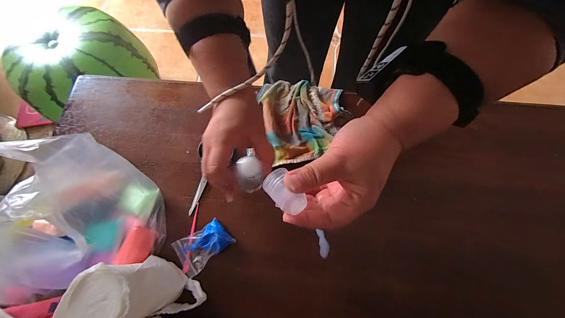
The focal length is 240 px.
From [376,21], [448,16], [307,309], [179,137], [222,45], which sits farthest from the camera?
[376,21]

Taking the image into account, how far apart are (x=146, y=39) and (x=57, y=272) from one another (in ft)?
4.243

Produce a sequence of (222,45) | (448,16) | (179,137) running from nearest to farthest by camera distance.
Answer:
(448,16), (222,45), (179,137)

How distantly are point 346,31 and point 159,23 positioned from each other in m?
0.985

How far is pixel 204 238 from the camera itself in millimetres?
356

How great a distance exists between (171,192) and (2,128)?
1.196 meters

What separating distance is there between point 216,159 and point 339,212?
0.419 feet

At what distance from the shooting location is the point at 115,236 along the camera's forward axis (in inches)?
13.15

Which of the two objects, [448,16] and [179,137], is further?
[179,137]

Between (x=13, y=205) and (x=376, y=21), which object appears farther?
(x=376, y=21)

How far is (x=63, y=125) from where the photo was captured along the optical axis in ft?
1.481

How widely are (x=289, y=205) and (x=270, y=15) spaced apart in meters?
0.452

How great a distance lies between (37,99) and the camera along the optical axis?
0.696 metres

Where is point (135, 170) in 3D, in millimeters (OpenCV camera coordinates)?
(-220, 17, 363)

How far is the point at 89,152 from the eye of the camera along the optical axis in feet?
1.015

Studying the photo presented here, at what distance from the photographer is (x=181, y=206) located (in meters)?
0.391

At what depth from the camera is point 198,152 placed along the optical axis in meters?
0.417

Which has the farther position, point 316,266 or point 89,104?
point 89,104

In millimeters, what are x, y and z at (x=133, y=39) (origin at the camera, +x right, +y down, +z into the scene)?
(-509, -410, 828)

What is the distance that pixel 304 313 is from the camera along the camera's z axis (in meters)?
0.330

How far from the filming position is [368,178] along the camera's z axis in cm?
19.7

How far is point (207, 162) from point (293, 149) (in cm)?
18.8

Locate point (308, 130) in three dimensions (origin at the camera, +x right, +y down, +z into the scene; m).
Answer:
(0.046, -0.051, 0.425)
